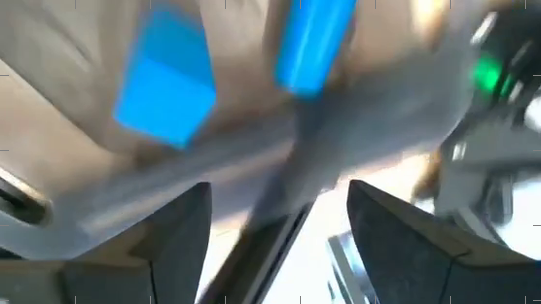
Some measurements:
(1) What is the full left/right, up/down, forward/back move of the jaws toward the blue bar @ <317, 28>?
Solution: 23 mm right, 53 mm up, 79 mm forward.
